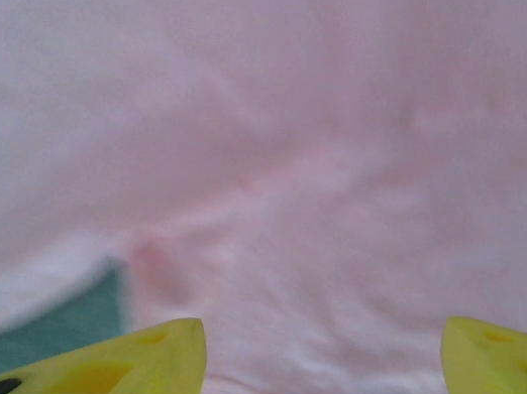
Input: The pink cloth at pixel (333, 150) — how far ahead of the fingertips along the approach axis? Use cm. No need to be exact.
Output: 9 centimetres
